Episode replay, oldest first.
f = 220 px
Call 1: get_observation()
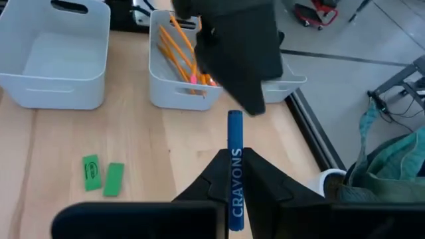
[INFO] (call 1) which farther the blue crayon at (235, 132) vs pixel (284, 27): pixel (284, 27)
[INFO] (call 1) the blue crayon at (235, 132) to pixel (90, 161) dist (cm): 28.0
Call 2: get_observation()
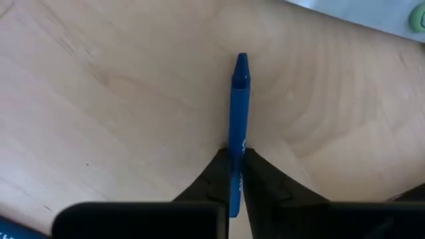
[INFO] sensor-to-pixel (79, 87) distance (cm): 6.8
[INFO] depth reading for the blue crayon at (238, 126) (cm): 8.2
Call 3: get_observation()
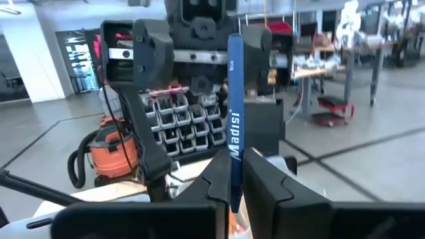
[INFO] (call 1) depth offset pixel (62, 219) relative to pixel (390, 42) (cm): -324.1
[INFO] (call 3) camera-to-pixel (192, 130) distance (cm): 226.6
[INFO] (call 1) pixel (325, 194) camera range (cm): 33.1
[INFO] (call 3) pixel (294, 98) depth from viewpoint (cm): 395.5
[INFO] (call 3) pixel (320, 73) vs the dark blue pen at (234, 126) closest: dark blue pen at (234, 126)
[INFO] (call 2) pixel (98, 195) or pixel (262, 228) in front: pixel (262, 228)
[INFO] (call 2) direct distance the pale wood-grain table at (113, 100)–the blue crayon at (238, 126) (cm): 4.5
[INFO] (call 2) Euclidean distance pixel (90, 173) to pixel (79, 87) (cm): 3.6
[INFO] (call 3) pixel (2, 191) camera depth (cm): 210.2
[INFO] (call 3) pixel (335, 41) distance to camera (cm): 324.9
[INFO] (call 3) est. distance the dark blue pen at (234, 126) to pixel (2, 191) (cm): 297.5
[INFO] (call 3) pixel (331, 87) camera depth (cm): 389.6
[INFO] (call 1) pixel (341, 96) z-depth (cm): 213.8
